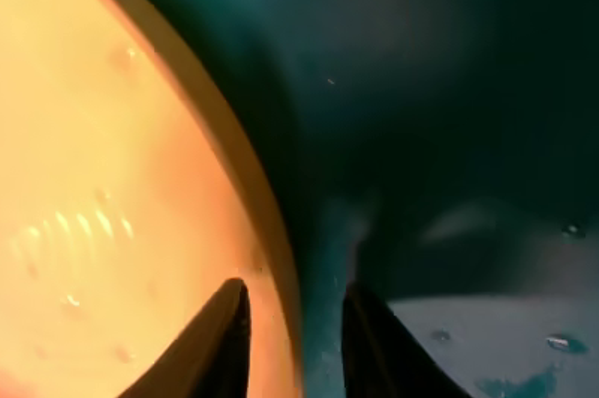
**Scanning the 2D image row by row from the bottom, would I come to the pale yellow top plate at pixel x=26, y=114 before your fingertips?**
No.

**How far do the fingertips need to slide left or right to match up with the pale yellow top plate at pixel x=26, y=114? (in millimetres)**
63 mm to the left.

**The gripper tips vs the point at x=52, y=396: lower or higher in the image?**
Higher.

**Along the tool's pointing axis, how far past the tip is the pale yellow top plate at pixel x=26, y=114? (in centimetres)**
3.3 cm.

